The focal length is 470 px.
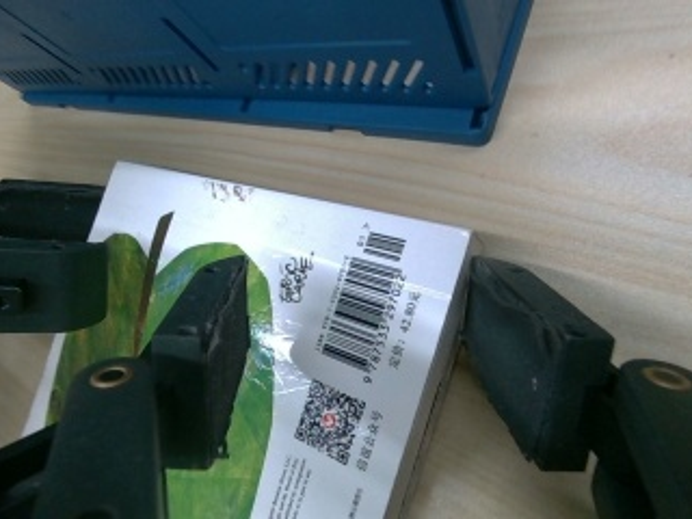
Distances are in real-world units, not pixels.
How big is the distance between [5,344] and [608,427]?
0.754ft

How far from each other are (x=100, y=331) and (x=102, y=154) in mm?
101

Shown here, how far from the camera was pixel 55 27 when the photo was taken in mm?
153

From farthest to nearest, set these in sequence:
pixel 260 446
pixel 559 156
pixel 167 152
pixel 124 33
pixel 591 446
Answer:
pixel 167 152, pixel 124 33, pixel 559 156, pixel 260 446, pixel 591 446

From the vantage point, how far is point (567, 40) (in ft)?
0.415

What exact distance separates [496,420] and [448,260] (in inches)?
1.79

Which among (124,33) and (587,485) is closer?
(587,485)

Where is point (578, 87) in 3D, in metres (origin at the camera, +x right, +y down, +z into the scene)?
(0.058, -0.043, 0.122)

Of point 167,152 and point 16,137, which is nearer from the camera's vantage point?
point 167,152

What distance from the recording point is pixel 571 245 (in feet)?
0.369

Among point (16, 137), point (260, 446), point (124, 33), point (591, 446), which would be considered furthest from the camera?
point (16, 137)

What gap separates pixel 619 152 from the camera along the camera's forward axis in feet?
0.373

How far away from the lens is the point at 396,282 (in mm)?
90

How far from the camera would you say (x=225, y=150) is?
17.1cm

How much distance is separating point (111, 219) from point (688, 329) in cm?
16.1

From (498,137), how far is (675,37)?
0.044 meters

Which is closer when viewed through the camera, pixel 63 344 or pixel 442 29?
pixel 442 29

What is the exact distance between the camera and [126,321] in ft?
0.439

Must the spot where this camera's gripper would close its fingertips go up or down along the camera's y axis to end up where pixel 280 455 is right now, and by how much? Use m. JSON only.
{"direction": "down", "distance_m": 0.030}

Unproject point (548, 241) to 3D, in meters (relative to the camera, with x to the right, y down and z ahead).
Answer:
(0.048, -0.004, 0.115)

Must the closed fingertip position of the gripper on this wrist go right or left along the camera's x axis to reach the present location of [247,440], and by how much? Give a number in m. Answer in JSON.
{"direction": "left", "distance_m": 0.022}

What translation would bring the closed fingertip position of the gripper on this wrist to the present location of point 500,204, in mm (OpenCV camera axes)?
(38, -22, 10)

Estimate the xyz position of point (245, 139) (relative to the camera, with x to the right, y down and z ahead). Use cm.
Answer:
(-3.7, -4.3, 16.7)

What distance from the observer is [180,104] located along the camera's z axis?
7.07 inches

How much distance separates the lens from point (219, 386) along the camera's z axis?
7.3 cm

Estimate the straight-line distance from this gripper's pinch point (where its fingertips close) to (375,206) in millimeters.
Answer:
35

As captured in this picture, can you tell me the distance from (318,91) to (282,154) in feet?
0.084
